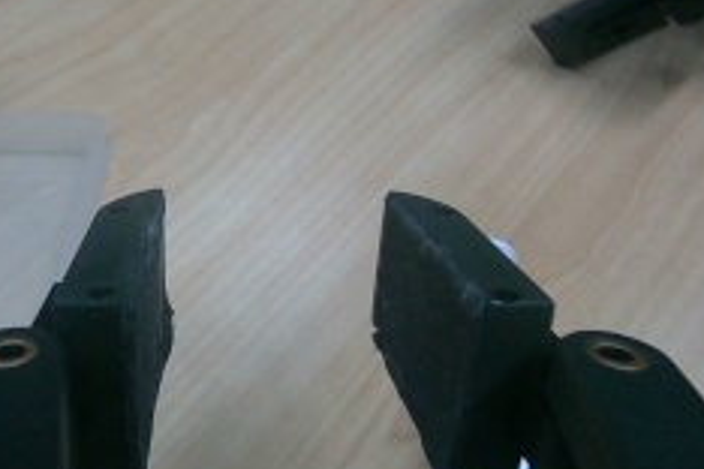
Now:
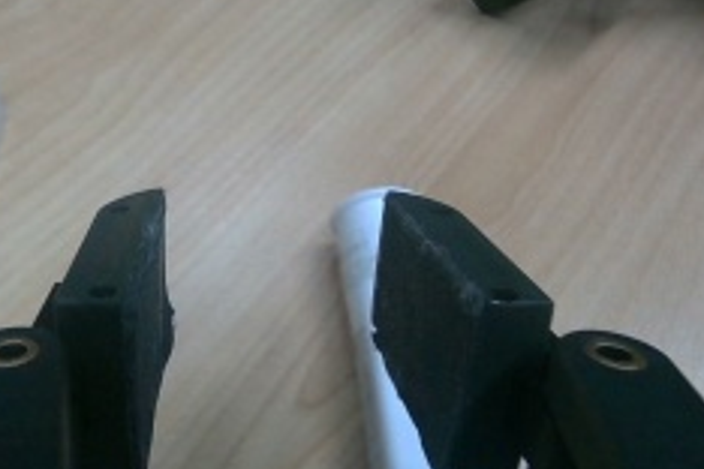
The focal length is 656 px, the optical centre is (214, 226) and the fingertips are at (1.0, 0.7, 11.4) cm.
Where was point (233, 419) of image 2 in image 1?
[333, 447]
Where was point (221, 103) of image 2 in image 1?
[310, 148]
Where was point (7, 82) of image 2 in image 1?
[110, 123]
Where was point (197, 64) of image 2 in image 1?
[286, 110]
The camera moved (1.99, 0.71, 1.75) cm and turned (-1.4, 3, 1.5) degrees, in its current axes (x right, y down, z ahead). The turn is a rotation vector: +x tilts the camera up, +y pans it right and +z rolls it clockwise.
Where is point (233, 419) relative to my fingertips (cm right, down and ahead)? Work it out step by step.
In image 1: (333, 447)
Lens distortion: small
Without the rotation = (333, 447) rotated by (1.4, -3, -1.5) degrees = (302, 425)
Shift in x = 302 - 233 = 69 px
Pixels from centre = 302 - 214 = 88 px
Depth = (focal length · move right - pixels from centre · move ahead) / shift = (656 · 1.99 - 88 · 1.75) / 69 = (1305.44 - 154) / 69 = 1151.44 / 69 = 16.7 cm
Right of the camera = (x - centre x) · depth / focal length = (233 - 214) · 16.7 / 656 = 0.5 cm
Down from the camera = (y - centre y) · depth / focal length = (419 - 226) · 16.7 / 656 = 4.9 cm
From the fingertips = (right, down, depth) - fingertips = (0.5, 4.9, 16.7) - (1.0, 0.7, 11.4) = (-0.5, 4.2, 5.3) cm
Between the fingers? no
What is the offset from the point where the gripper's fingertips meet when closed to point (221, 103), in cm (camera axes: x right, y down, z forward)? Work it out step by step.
In image 1: (310, 148)
Lens distortion: small
Without the rotation = (310, 148) rotated by (1.4, -3, -1.5) degrees = (273, 130)
Shift in x = 273 - 221 = 52 px
Pixels from centre = 273 - 214 = 59 px
Depth = (focal length · move right - pixels from centre · move ahead) / shift = (656 · 1.99 - 59 · 1.75) / 52 = (1305.44 - 103.25) / 52 = 1202.19 / 52 = 23.1 cm
Right of the camera = (x - centre x) · depth / focal length = (221 - 214) · 23.1 / 656 = 0.2 cm
Down from the camera = (y - centre y) · depth / focal length = (103 - 226) · 23.1 / 656 = -4.3 cm
From the fingertips = (right, down, depth) - fingertips = (0.2, -4.3, 23.1) - (1.0, 0.7, 11.4) = (-0.8, -5.0, 11.7) cm
Between the fingers? no
